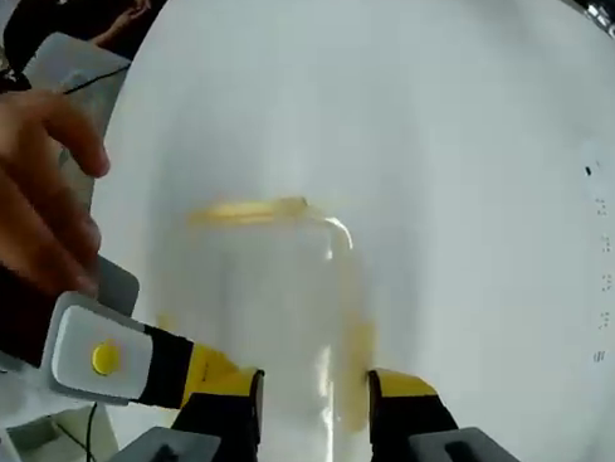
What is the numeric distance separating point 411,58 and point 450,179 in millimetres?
134

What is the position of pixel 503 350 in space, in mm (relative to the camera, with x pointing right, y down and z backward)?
(164, 95, -160)

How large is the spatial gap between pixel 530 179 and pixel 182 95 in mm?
359

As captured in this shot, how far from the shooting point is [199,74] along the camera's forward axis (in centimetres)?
24.7

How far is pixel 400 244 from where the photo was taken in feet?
0.62

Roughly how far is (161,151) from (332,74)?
0.18 metres

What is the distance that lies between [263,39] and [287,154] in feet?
0.53

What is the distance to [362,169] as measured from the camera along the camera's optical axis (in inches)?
7.90

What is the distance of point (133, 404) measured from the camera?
202mm

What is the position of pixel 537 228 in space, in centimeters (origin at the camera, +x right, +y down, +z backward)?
(20.2, -0.8, -17.0)

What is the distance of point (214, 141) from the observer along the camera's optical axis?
226 mm

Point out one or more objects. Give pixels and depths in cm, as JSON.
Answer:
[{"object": "yellow latch", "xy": [247, 210], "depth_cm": 21.0}, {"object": "container", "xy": [276, 340], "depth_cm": 19.2}]

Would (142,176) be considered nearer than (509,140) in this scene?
No

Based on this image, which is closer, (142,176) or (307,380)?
(307,380)

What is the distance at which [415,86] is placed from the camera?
20.5 cm

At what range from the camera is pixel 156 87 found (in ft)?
0.84

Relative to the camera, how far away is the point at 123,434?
0.20m

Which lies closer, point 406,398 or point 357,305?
point 406,398
